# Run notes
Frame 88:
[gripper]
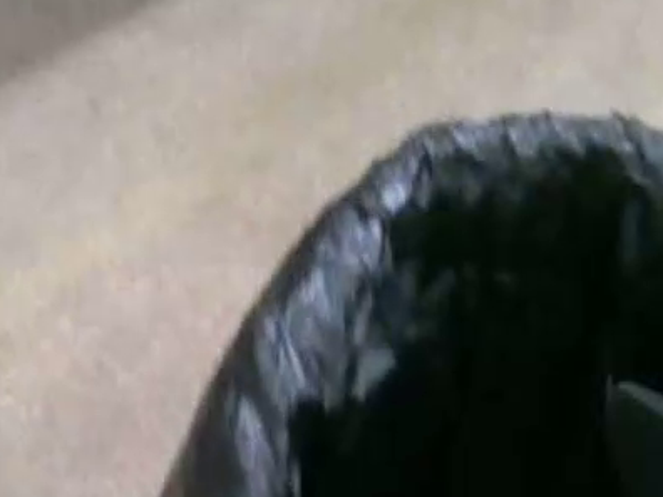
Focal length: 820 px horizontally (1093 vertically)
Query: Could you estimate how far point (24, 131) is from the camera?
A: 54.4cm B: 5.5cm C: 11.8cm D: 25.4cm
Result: A
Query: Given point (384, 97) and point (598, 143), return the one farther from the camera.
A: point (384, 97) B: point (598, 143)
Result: A
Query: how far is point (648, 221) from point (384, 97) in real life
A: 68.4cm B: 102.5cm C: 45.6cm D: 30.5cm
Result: C
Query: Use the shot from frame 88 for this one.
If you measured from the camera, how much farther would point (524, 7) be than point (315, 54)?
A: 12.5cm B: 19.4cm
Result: A
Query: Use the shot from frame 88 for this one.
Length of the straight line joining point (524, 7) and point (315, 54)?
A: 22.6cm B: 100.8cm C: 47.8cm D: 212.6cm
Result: A
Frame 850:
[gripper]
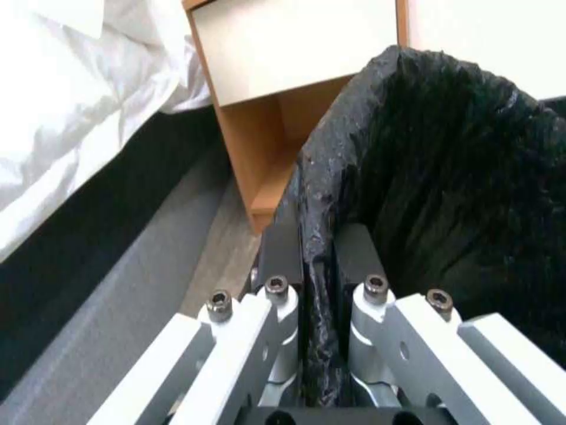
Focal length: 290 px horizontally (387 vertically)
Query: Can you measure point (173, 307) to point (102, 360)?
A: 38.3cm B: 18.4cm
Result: B
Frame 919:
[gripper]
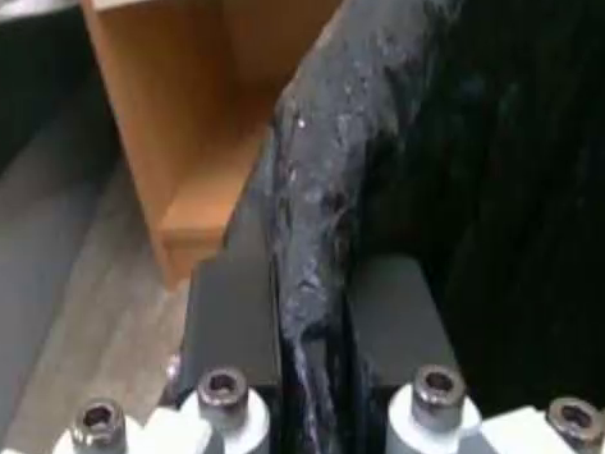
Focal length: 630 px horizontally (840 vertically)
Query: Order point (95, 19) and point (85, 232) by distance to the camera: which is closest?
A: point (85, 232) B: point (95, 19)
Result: B
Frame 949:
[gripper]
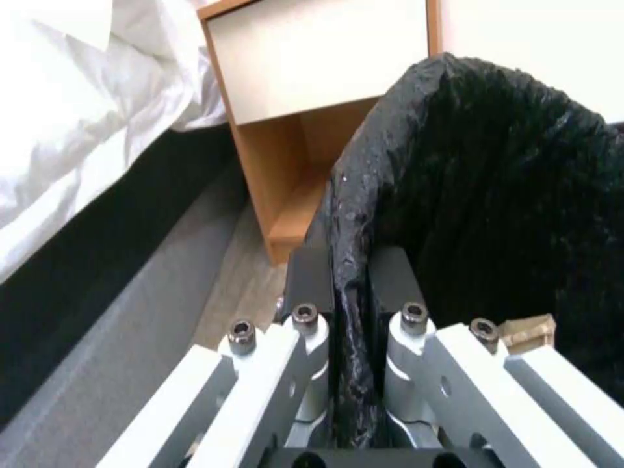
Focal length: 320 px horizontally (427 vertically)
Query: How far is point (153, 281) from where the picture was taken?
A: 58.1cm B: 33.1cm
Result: A
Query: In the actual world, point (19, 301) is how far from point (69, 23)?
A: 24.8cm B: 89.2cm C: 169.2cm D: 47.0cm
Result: A
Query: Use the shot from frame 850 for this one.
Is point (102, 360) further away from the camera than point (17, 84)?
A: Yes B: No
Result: A
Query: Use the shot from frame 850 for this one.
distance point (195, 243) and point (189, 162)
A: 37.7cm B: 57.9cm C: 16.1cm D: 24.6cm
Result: C
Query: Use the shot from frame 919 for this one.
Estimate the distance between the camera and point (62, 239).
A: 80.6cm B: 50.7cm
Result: A
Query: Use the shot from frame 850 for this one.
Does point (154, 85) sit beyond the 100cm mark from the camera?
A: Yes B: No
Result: B
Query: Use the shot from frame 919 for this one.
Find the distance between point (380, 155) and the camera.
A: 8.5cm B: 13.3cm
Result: B
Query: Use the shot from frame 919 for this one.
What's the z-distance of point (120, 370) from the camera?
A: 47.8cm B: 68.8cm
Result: B
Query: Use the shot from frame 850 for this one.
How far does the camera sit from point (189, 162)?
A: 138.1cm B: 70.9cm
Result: B
